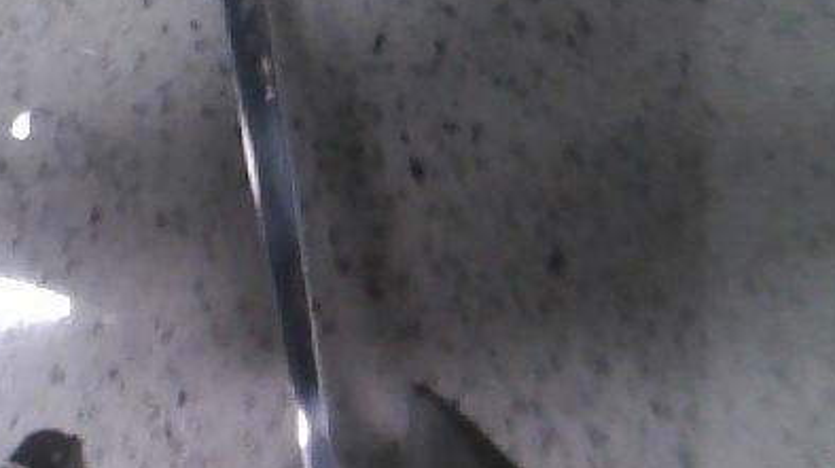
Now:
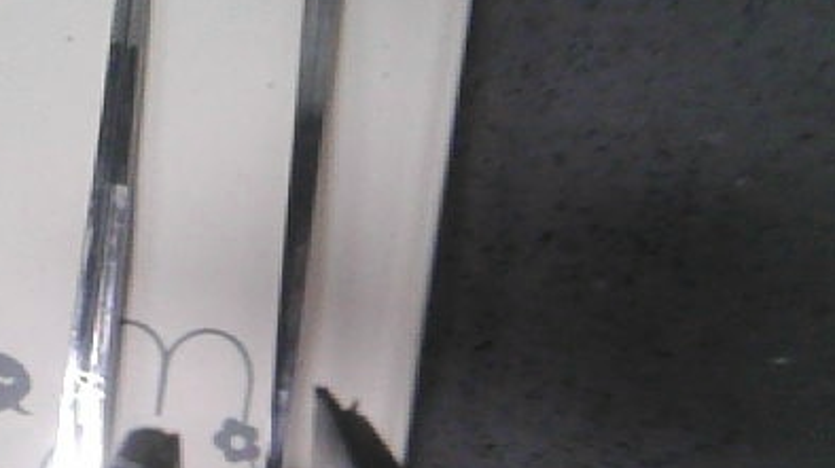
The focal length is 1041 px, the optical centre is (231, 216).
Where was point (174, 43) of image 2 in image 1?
out of view
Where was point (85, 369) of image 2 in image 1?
out of view
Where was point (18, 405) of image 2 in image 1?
out of view
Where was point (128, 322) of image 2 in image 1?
out of view
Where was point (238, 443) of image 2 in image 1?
out of view
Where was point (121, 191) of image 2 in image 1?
out of view
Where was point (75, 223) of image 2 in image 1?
out of view
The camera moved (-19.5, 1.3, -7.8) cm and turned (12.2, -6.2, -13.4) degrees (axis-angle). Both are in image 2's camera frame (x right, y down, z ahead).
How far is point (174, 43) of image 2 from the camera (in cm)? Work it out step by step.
Match in image 1: out of view, so can't triangulate
Depth ≈ 26.5 cm
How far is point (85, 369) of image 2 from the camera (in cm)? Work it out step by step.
Match in image 1: out of view, so can't triangulate
Depth ≈ 26.7 cm
